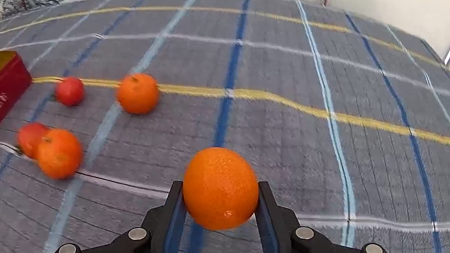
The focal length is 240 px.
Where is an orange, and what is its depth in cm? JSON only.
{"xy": [220, 183], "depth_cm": 9.8}
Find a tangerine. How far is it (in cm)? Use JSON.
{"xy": [138, 94], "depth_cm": 19.6}
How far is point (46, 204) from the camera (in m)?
0.149
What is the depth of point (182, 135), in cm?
19.7
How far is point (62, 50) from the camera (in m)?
0.301
